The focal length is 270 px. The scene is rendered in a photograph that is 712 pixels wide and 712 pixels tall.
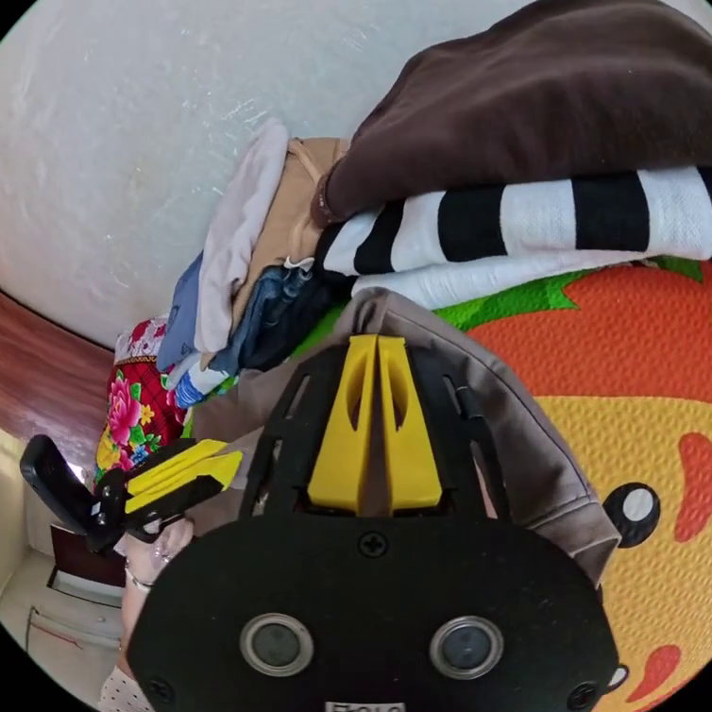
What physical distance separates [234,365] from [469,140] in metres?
0.422

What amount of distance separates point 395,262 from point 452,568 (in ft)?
0.586

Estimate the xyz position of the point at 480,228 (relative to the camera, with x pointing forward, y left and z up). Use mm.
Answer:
(132, -71, 73)

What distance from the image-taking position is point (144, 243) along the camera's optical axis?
27.09 inches

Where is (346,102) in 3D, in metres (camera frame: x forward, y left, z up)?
(0.374, 0.029, 0.487)

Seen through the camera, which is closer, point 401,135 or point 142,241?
point 401,135

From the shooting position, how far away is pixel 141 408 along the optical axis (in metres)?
0.864

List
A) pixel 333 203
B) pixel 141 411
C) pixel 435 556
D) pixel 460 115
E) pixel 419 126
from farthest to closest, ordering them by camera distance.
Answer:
1. pixel 141 411
2. pixel 333 203
3. pixel 419 126
4. pixel 460 115
5. pixel 435 556

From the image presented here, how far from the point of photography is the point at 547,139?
0.282 feet

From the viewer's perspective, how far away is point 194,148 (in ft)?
1.452

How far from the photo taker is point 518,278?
0.492ft

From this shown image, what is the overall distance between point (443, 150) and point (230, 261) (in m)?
0.254

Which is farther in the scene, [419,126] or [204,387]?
[204,387]

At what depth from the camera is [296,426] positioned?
7.8 centimetres

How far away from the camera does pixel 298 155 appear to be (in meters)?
0.365

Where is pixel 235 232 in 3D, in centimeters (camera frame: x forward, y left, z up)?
(29.9, 15.5, 15.3)

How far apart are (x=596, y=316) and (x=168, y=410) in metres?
1.176

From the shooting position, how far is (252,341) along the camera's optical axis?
15.16 inches

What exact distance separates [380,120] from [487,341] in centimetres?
25.1

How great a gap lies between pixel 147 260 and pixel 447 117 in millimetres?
1040

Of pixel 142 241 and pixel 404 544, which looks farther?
pixel 142 241

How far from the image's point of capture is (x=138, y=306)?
1.000m

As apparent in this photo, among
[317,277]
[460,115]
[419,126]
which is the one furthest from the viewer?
[317,277]
